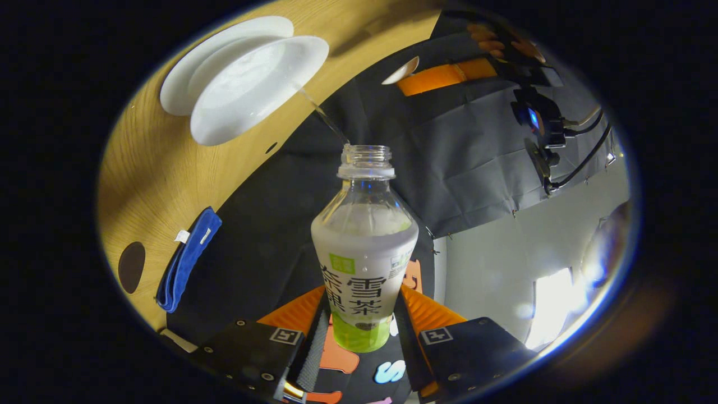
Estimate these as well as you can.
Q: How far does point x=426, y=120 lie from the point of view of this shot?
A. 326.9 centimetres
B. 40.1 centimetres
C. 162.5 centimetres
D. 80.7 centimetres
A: D
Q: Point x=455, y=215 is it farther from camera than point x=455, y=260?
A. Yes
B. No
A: B
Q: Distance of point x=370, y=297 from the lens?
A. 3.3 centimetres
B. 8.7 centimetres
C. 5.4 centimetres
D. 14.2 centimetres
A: B
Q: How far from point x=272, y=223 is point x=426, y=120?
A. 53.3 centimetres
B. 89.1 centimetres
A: B
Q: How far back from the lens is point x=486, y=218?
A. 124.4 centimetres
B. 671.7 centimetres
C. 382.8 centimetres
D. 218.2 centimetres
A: A
